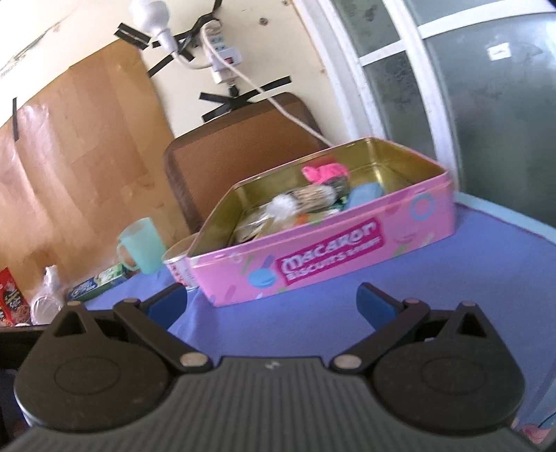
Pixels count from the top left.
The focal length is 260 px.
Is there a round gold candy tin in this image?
No.
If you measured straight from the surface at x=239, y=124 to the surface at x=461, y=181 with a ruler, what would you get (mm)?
Around 480 mm.
